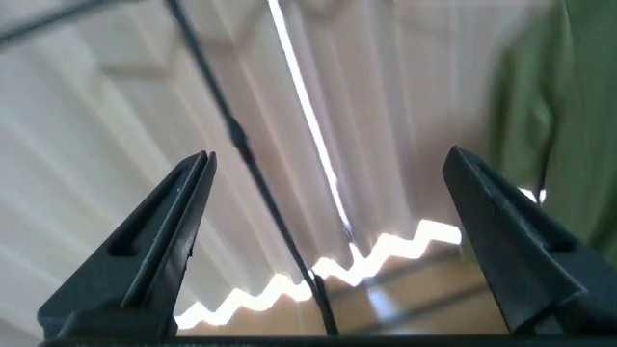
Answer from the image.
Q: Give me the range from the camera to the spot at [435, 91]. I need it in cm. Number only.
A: 89.9
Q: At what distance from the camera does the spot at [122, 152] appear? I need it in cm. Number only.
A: 84.6
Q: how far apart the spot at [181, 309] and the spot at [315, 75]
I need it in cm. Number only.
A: 109.6
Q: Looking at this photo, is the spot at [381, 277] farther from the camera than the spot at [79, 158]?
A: yes
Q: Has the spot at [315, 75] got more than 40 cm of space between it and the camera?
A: yes
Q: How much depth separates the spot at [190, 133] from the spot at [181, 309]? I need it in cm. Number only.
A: 45.7
